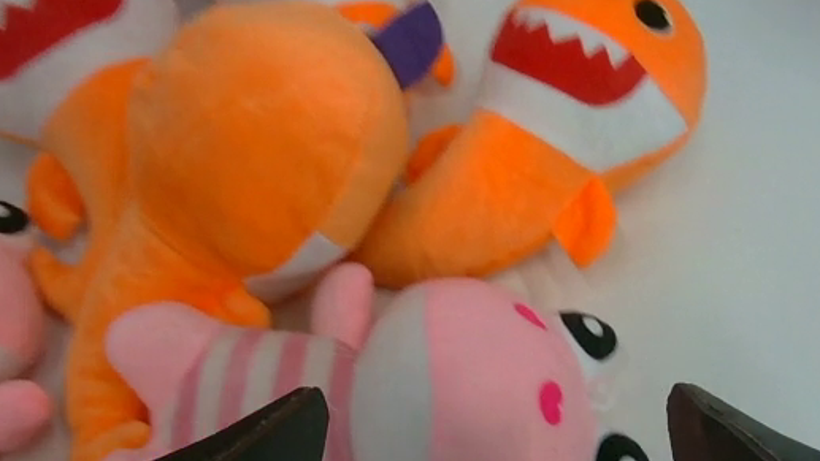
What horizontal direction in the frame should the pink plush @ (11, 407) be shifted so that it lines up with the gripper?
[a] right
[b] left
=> a
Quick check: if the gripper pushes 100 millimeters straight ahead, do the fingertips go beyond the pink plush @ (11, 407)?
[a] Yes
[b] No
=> a
